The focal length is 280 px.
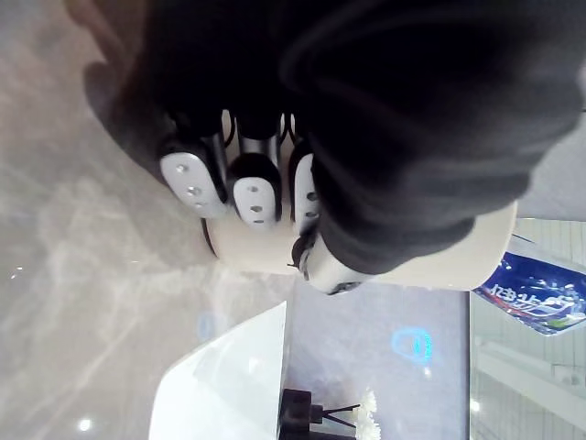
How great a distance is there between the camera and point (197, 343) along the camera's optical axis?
5.84 inches

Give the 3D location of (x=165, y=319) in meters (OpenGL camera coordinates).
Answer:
(-0.057, -0.038, -0.116)

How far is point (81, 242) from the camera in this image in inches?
2.95

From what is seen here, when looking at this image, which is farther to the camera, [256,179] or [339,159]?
[256,179]

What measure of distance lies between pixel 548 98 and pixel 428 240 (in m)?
0.040

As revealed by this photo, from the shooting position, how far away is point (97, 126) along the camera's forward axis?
77mm

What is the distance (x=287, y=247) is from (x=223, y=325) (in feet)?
0.279

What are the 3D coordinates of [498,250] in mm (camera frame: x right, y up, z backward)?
(90, -10, -125)

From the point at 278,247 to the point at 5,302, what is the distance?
9.6 centimetres

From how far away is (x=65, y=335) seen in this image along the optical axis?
7.2cm

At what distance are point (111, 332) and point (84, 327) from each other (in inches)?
0.43

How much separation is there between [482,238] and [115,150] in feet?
0.470

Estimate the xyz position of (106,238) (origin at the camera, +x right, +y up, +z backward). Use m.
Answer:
(-0.058, -0.003, -0.083)

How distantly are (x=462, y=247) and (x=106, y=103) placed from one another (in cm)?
14.4

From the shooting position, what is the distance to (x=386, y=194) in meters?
0.064

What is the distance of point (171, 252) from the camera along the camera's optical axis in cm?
11.6

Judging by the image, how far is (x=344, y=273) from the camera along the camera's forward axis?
0.331ft

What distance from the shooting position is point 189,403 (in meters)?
0.148

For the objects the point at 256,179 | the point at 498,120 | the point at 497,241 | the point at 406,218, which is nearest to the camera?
the point at 498,120

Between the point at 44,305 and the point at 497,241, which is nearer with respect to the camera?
the point at 44,305

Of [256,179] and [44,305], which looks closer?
[44,305]

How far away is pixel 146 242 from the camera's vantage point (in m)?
0.101

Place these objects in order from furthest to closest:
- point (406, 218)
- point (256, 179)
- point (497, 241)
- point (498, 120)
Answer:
1. point (497, 241)
2. point (256, 179)
3. point (406, 218)
4. point (498, 120)
